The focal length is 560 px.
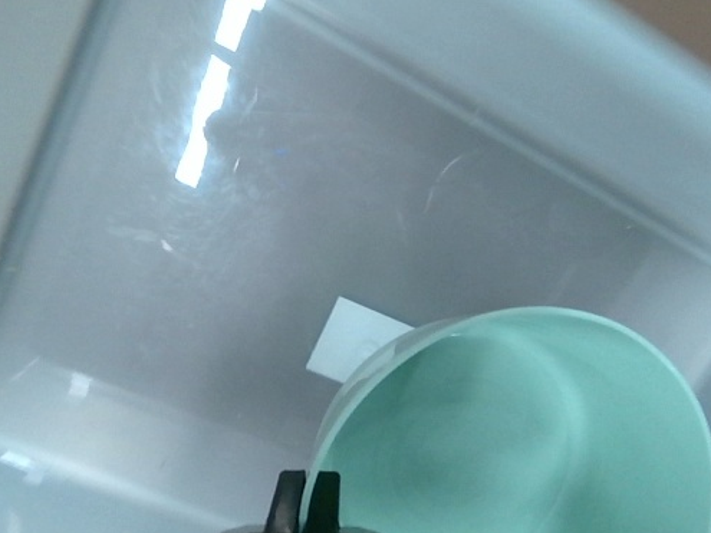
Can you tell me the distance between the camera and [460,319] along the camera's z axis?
16.1 centimetres

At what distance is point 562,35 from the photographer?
0.205m

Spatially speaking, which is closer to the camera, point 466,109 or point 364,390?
point 364,390

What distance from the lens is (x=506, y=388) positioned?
20.3cm

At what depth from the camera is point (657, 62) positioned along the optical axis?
0.211 m

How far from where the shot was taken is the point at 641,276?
232mm

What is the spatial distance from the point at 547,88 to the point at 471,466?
5.64 inches

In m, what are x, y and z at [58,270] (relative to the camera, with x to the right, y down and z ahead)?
(-0.113, 0.002, 0.208)

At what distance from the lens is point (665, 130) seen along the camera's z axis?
8.58 inches

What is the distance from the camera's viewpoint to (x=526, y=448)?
207 millimetres

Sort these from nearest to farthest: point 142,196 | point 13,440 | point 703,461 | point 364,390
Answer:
point 364,390, point 703,461, point 142,196, point 13,440

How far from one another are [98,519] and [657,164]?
0.272m

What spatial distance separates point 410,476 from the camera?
20.4cm

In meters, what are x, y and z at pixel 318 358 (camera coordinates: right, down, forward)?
(-0.015, 0.038, 0.227)

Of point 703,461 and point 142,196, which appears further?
point 142,196

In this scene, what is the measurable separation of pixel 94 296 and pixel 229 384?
0.063 m

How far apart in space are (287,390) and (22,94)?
146 millimetres

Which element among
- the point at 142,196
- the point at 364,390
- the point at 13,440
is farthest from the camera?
the point at 13,440

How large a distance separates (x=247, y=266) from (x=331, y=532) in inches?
4.54

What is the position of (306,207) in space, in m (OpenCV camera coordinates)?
(-0.019, -0.022, 0.211)

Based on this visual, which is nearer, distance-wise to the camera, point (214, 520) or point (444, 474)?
point (444, 474)

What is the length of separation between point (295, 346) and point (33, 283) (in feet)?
0.338

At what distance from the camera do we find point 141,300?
214 mm
